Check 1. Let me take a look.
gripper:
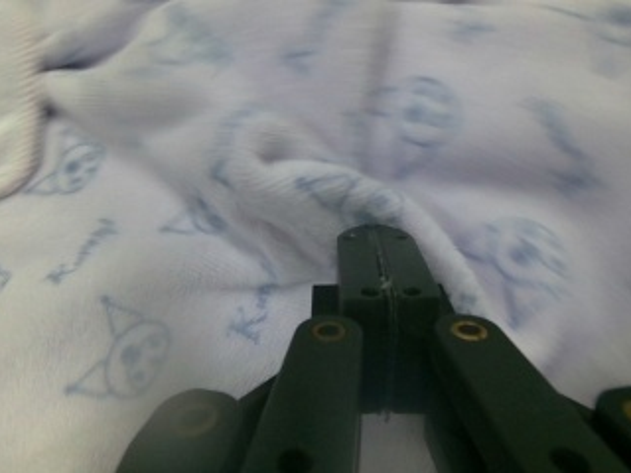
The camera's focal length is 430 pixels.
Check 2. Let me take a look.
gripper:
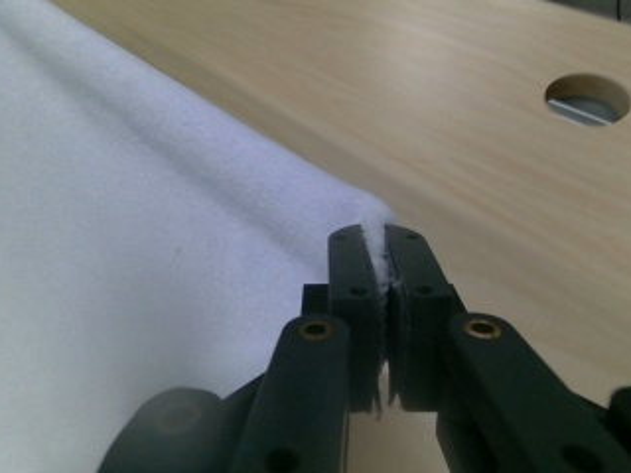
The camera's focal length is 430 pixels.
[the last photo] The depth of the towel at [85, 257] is 22 centimeters.
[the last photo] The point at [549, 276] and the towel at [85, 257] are 23 centimeters apart.
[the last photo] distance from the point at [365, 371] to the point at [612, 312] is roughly 17 centimeters
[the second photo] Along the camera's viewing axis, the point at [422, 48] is 31 centimeters out.
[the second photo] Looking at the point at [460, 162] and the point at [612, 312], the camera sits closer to the point at [612, 312].
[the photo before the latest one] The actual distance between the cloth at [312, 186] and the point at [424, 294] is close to 6 centimeters.
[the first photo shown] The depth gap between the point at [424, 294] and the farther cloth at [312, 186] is 5 centimeters.
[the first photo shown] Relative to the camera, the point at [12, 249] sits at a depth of 17 centimeters.
